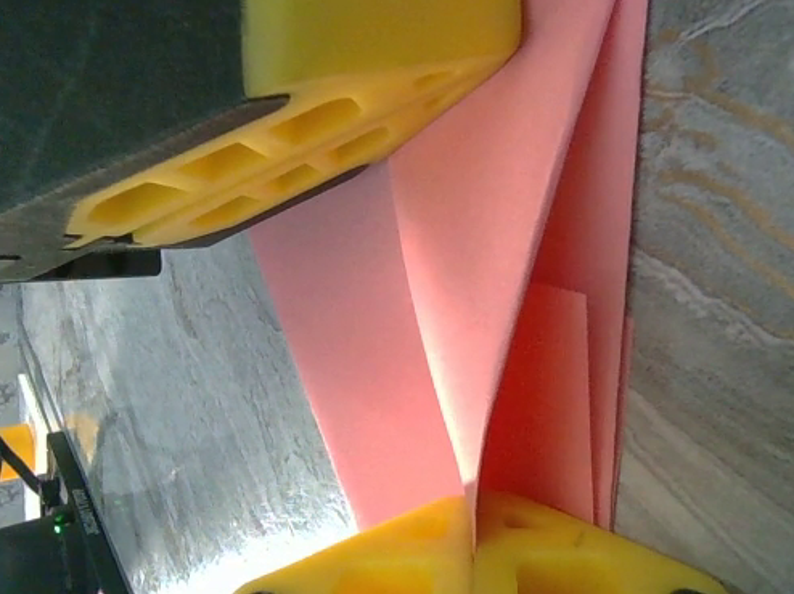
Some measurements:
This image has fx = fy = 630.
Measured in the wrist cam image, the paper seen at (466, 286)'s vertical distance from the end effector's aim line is 3.1 centimeters up.
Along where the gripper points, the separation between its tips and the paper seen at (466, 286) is 1.7 centimeters.
